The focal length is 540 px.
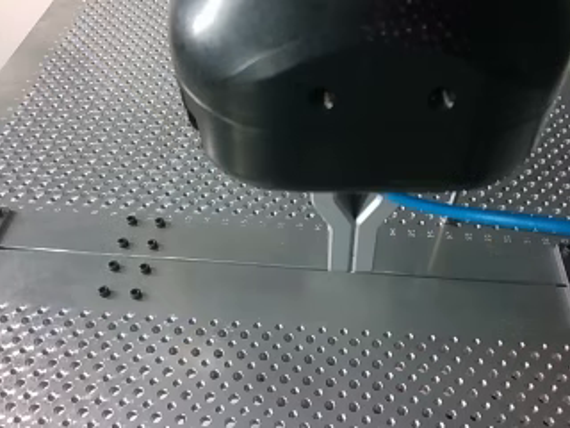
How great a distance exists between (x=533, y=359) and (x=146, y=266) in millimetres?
371

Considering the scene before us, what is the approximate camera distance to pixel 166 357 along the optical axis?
1.563 feet

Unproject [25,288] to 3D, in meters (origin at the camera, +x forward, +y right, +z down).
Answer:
(0.529, -0.246, 0.071)

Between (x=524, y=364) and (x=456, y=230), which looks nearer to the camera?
(x=524, y=364)

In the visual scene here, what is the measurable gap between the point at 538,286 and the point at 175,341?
13.83 inches

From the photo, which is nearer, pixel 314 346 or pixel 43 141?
pixel 314 346

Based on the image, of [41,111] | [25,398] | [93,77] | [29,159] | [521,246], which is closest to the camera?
[25,398]

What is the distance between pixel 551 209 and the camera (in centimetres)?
58.7

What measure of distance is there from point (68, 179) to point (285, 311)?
30.3 cm

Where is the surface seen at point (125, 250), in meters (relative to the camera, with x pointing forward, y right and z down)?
(0.557, -0.161, 0.037)

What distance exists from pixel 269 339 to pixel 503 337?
213mm

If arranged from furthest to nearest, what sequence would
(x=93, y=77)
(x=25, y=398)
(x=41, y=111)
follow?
(x=93, y=77) > (x=41, y=111) > (x=25, y=398)

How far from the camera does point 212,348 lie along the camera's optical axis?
481 mm

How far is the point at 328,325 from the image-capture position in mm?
494

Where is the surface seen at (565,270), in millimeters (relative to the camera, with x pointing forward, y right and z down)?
(528, 280, 56)

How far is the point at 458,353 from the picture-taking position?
1.552 feet

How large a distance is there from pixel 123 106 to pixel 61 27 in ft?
0.762

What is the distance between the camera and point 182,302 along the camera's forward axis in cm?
51.4

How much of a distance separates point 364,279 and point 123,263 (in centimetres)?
23.9

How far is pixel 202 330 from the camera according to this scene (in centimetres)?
49.6

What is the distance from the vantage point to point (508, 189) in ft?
1.994

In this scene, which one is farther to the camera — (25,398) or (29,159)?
(29,159)

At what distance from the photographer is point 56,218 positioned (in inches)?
23.17
